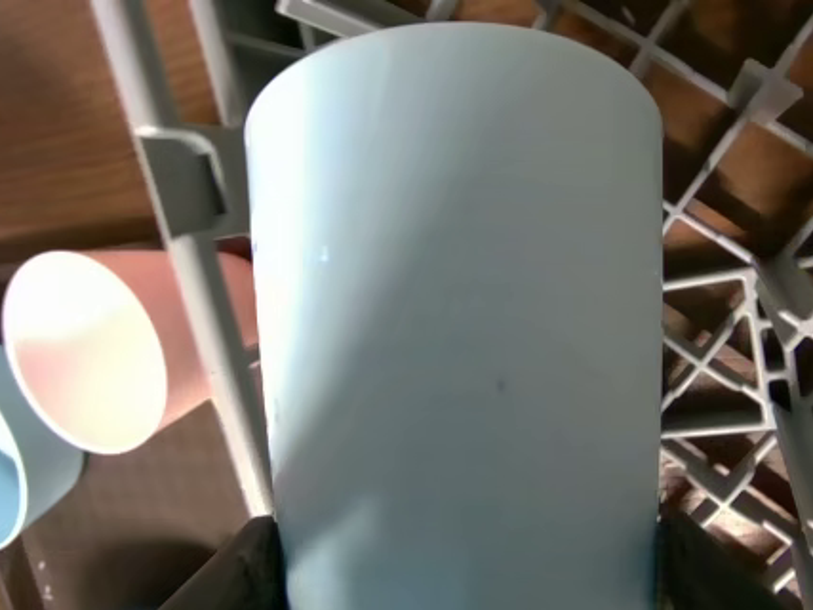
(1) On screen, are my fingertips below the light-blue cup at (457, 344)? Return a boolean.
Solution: True
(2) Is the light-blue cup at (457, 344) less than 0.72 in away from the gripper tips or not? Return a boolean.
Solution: False
